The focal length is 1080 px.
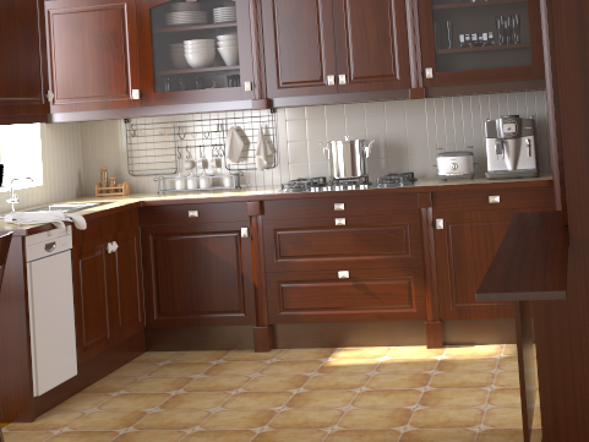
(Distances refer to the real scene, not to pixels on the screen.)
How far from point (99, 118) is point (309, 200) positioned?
4.28ft

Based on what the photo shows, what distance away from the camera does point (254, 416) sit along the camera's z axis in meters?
4.58

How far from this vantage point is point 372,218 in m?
5.58

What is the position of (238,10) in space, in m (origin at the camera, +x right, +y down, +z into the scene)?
(-0.31, -1.13, 5.76)

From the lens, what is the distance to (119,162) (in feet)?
21.4

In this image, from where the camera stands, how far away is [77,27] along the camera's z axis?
6005 mm

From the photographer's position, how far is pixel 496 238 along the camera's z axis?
5.43 meters

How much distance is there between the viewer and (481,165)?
19.6 feet

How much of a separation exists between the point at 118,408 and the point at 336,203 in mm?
1497

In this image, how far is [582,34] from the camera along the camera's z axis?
126 inches

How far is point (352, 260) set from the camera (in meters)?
5.64

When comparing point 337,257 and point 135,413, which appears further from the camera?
point 337,257

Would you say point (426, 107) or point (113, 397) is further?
point (426, 107)

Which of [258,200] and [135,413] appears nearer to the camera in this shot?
[135,413]

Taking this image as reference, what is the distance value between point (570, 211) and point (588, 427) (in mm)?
650

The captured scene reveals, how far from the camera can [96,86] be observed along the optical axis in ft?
19.7

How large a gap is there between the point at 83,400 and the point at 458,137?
7.94 ft

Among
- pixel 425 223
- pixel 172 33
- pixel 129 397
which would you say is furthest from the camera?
pixel 172 33

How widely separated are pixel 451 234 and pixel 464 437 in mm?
1599

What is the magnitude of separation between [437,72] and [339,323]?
1.39 m

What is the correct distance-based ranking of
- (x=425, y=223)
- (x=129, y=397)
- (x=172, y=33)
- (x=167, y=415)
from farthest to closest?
(x=172, y=33), (x=425, y=223), (x=129, y=397), (x=167, y=415)

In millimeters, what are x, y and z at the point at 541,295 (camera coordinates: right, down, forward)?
(542, 162, 2393)

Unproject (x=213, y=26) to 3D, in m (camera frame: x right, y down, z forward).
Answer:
(-0.44, -1.05, 5.81)
